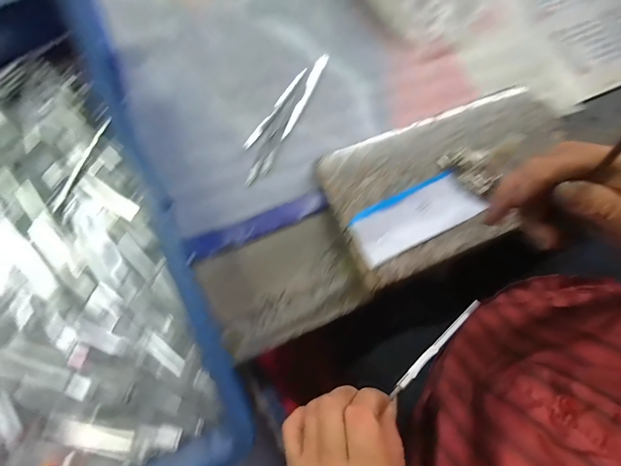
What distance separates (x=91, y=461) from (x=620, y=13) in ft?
2.33

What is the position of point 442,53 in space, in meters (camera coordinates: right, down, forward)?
(0.144, -0.194, 0.340)

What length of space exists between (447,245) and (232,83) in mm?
280

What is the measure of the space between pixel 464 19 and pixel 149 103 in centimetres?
35.4

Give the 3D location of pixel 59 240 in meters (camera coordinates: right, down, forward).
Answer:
(-0.223, 0.007, 0.278)

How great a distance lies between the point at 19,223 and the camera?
0.28 metres

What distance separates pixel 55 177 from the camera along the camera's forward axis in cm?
29.3

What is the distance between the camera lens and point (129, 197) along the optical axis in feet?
0.96

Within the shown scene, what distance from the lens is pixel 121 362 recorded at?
264mm

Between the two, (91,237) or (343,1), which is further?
(343,1)

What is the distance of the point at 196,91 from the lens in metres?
0.34

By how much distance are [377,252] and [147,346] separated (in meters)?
0.21

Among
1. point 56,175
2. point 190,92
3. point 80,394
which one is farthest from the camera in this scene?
point 190,92

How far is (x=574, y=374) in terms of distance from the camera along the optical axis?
238 mm

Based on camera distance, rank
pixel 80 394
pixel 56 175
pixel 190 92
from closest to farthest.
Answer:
pixel 80 394 < pixel 56 175 < pixel 190 92

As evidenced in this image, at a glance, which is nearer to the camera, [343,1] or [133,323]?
[133,323]

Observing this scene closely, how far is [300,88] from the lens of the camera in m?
0.34

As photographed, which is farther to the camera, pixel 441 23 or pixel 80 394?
pixel 441 23

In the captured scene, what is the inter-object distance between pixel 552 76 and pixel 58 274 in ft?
1.78

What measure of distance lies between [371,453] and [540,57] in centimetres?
44.2

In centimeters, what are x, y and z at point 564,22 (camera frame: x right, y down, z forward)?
(29.6, -24.5, 36.5)

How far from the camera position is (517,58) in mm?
358

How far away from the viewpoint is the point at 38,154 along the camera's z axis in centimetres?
29.6
